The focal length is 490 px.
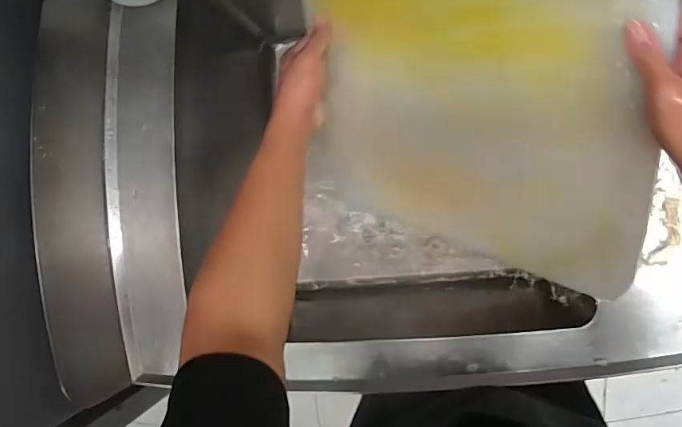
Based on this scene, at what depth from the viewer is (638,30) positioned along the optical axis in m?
0.275

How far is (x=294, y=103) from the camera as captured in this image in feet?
1.612

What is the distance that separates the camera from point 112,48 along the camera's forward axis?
25.01 inches

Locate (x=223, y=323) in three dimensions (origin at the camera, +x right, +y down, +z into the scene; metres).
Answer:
(-0.093, 0.084, 0.369)

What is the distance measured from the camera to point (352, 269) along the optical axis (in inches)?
36.61

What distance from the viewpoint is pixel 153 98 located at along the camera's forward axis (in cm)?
62.4

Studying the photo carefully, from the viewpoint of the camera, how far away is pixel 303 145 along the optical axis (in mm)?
500

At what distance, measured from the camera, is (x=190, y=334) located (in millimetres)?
370

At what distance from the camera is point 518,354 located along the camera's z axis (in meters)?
0.521

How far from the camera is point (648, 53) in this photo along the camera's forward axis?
273 millimetres

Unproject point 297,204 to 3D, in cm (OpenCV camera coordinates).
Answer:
(-4.3, -0.9, 47.8)

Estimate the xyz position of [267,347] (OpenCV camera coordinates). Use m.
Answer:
(-0.060, 0.104, 0.375)
